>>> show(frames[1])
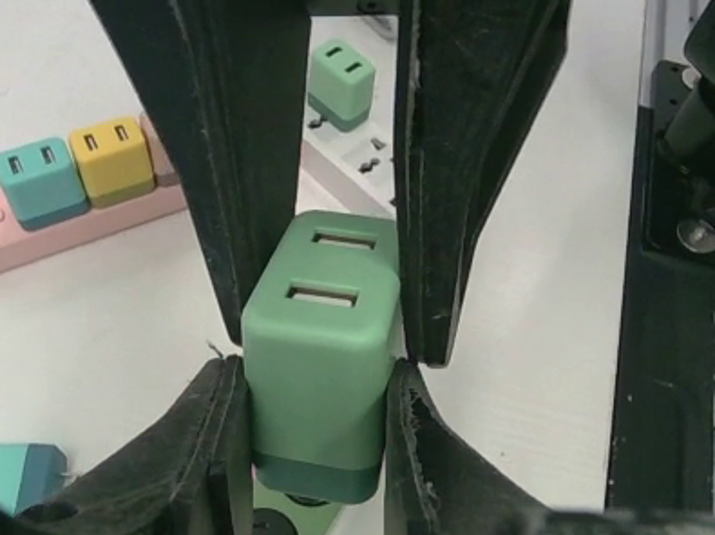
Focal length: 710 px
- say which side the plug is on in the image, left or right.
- Left
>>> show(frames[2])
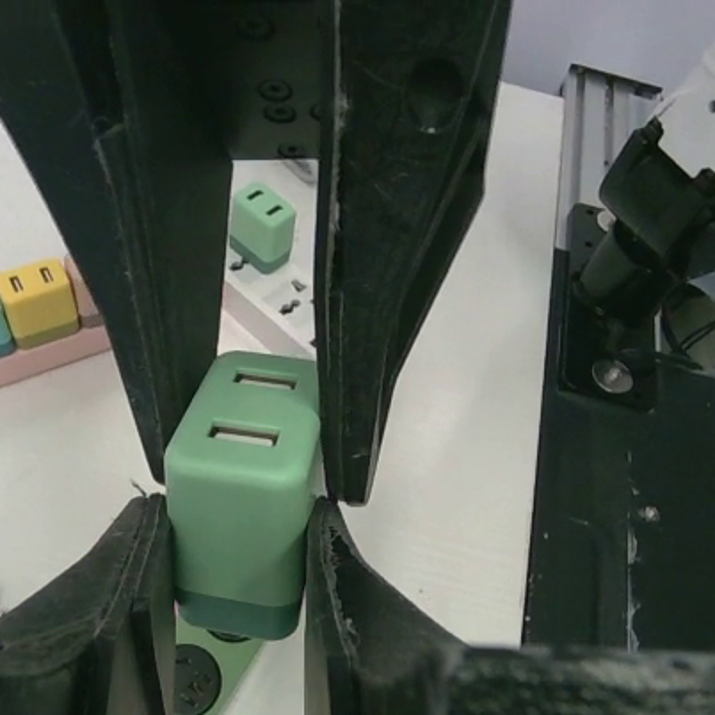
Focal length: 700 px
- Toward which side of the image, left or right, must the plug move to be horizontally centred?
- Right
